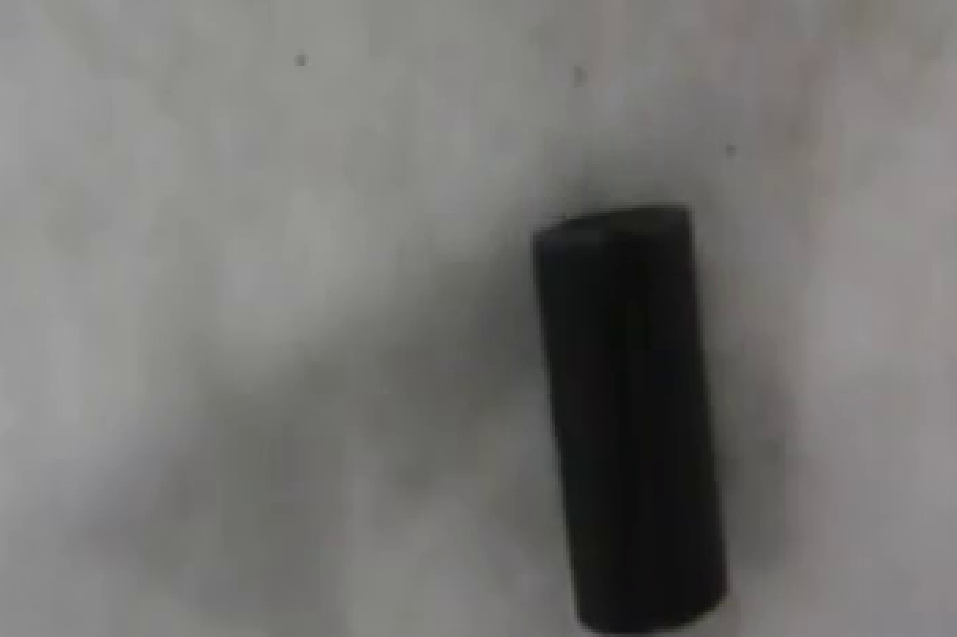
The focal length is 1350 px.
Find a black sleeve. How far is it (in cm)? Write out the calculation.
Pixel: (627, 455)
Edges: (608, 212), (654, 628)
Span in pixels = sqrt((654 - 608)^2 + (628 - 212)^2) = 419 px
True span ≈ 4.1 cm
Distance from the camera = focal length * true span / span in pixels = 1350 * 4.1 / 419 = 13.2 cm
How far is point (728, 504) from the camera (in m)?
0.14
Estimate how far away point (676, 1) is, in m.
0.13
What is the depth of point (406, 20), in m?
0.12
